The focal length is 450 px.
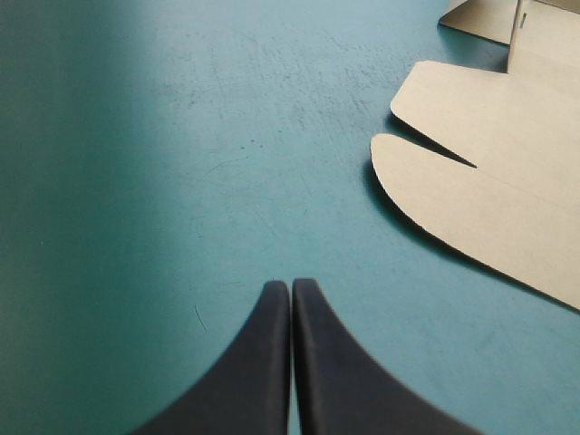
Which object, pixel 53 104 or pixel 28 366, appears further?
pixel 53 104

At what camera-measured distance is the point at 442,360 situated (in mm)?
282

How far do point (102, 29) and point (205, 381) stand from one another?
1.745ft

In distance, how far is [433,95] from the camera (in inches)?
18.94

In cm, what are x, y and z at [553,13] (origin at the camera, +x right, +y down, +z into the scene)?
(37.6, -25.8, 63.8)

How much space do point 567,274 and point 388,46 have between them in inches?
13.09

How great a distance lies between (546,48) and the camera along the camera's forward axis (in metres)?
0.565

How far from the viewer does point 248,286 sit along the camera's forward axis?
306 millimetres

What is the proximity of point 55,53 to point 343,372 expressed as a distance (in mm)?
505

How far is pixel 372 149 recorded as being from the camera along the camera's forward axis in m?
0.411

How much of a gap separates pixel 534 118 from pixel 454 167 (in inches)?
5.12

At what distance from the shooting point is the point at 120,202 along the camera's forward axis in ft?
1.136

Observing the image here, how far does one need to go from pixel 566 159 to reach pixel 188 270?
1.173ft

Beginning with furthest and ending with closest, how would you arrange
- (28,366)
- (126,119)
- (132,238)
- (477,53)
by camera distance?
1. (477,53)
2. (126,119)
3. (132,238)
4. (28,366)

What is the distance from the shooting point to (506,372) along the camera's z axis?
0.920 ft

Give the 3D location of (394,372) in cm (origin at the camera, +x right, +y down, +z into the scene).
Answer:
(6.6, 10.8, 27.5)

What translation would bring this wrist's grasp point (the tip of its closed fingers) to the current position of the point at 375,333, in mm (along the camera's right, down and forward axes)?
(56, 58, 170)

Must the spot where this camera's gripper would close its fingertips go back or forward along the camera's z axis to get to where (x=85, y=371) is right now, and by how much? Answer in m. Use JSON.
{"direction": "forward", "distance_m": 0.140}

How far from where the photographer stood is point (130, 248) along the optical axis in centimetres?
31.8

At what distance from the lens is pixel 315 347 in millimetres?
83

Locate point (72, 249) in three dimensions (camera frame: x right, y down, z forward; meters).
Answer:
(-0.148, 0.038, 0.314)

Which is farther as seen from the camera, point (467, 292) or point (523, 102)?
point (523, 102)

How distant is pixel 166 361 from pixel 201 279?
0.190 feet

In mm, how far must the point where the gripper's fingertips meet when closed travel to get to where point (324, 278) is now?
199

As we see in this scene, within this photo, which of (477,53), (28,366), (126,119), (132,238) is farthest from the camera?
(477,53)

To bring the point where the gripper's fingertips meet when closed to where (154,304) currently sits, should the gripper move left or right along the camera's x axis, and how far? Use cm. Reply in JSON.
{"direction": "left", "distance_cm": 8.7}

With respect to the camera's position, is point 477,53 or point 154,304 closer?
point 154,304
